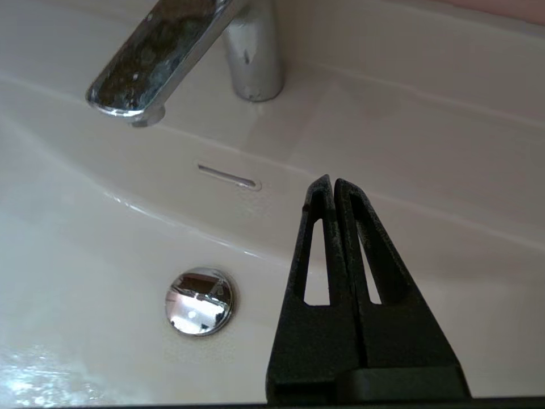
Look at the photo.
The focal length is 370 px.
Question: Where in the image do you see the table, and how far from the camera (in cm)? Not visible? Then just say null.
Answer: null

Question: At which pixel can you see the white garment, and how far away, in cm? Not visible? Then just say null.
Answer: null

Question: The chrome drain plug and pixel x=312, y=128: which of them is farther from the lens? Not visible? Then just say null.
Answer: The chrome drain plug is further.

